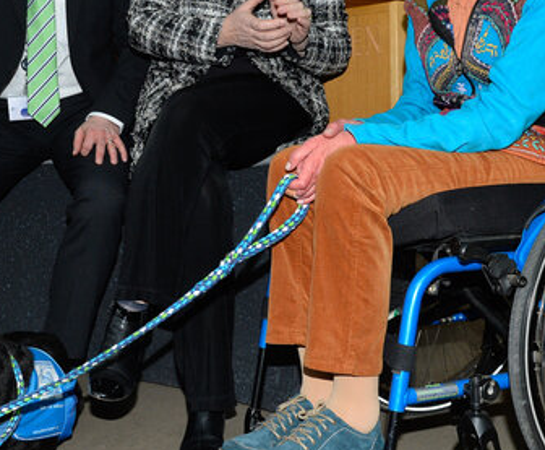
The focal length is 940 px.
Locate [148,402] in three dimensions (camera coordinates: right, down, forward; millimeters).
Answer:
(-302, 429, 2293)

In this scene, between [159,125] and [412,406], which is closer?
[412,406]

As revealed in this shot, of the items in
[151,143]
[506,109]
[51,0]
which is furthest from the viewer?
[51,0]

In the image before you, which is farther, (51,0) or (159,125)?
(51,0)

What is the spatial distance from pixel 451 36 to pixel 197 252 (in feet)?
2.02

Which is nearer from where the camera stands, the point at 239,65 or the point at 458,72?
the point at 458,72

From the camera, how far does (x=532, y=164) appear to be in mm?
1565

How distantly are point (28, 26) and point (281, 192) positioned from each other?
95cm

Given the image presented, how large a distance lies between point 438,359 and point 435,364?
0.04 feet

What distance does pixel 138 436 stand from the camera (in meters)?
2.04

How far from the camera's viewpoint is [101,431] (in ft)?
6.81

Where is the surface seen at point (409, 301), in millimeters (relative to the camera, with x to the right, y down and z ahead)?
(201, 111, 1401)

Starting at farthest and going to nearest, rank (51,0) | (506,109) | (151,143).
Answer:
(51,0) > (151,143) > (506,109)

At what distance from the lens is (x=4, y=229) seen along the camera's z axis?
2389 mm

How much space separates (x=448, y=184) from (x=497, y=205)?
3.3 inches

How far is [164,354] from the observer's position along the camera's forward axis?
2.37 m

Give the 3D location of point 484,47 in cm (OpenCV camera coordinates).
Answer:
(34, -29, 154)

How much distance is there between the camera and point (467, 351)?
77.0 inches

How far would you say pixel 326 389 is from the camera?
1.58 metres

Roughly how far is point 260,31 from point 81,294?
2.17 ft

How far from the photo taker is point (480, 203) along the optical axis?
4.87ft

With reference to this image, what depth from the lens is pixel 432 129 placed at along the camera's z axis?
149 centimetres

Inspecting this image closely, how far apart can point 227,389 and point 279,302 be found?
30cm
